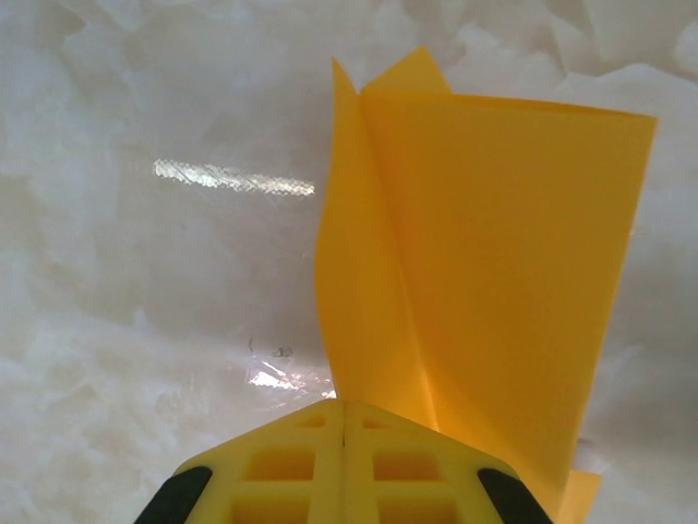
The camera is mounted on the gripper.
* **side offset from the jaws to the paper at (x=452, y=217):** right by 0.029 metres
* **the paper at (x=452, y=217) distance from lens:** 0.118 metres
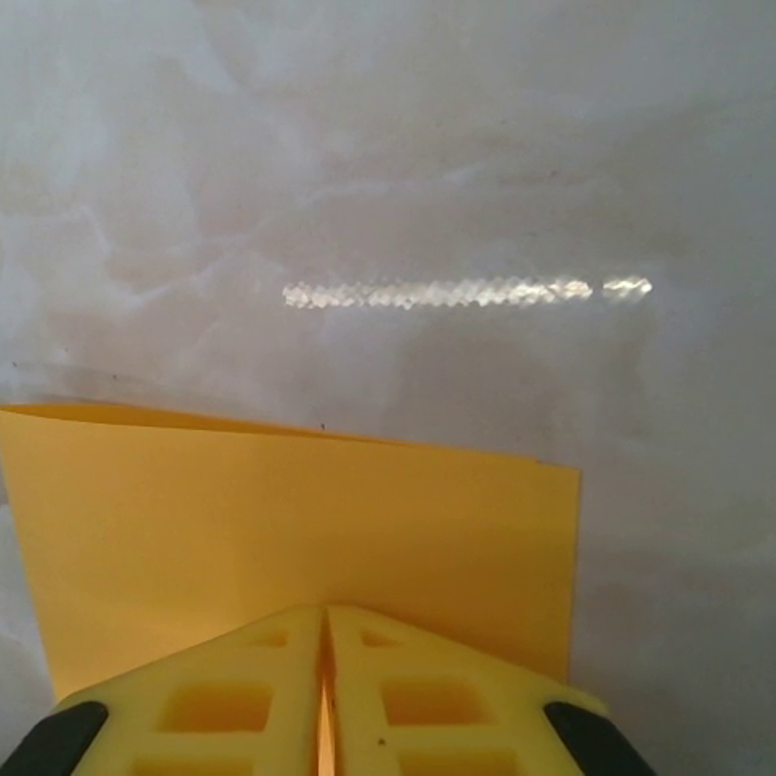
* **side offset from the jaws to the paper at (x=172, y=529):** left by 0.025 metres
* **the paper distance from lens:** 0.103 metres
